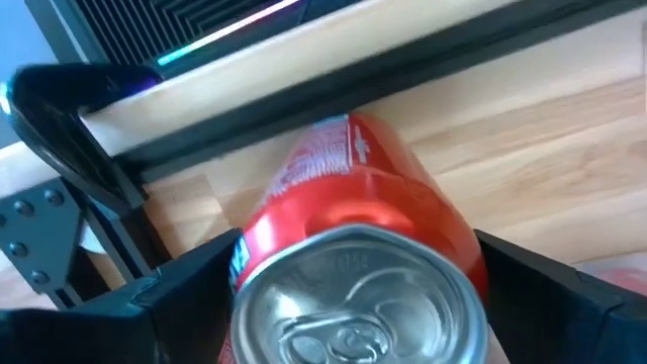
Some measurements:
Q1. When you look at this picture and think about how far things are from the camera, which would you say is nearer, point <338, 240> or point <414, 18>?
A1. point <338, 240>

Q2. Report the depth value at point <172, 310>. Give it in inches.
A2. 2.5

Q3. Along the viewing direction, how far away is point <477, 94>? Give it in inches.
A3. 6.4

Q4. What's the distance to point <403, 325> from the camera position? Give it in inches.
A4. 2.9

Q5. Point <35, 301> nearer to the lens than point <447, 53>? (Y/N)
A5. N

